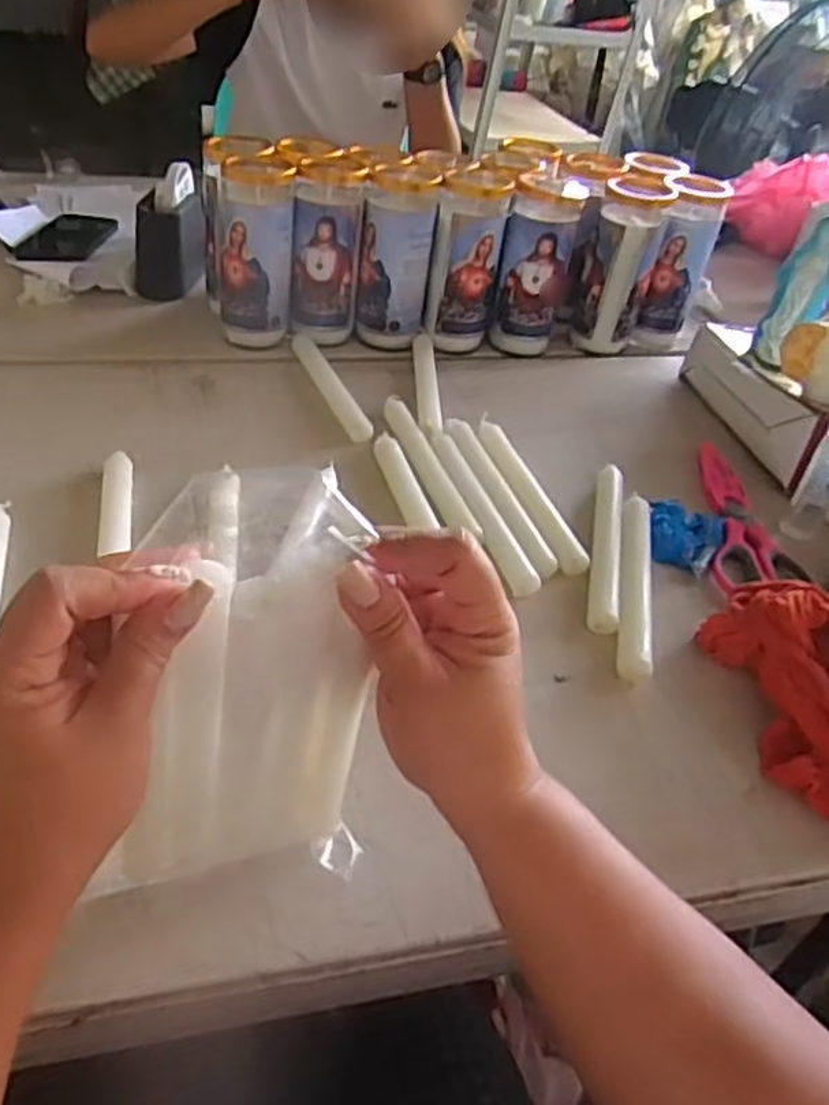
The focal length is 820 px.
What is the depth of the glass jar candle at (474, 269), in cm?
87.6
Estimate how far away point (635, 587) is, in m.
0.61
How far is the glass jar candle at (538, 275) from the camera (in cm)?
89.9
